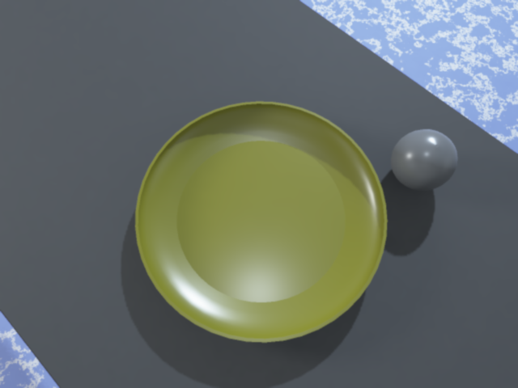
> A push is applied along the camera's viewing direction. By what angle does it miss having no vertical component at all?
70°.
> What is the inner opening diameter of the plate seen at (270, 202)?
25.7cm.
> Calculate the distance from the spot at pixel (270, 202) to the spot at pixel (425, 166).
16.6cm.
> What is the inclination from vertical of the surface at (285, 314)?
65°.
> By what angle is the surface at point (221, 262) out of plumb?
90°.
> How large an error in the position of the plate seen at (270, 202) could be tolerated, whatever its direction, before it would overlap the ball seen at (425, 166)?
2.1cm.
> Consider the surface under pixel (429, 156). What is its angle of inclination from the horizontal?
23°.
